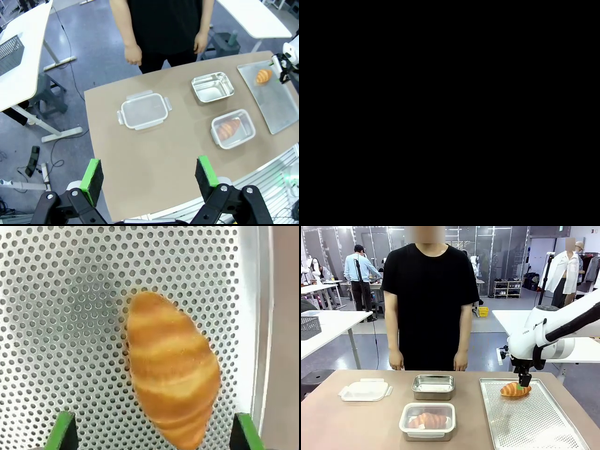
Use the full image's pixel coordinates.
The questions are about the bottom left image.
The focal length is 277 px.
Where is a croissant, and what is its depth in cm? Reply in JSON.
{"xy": [171, 369], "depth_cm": 18.6}
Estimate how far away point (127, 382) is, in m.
0.235
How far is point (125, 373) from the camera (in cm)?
22.8
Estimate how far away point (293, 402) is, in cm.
29.1
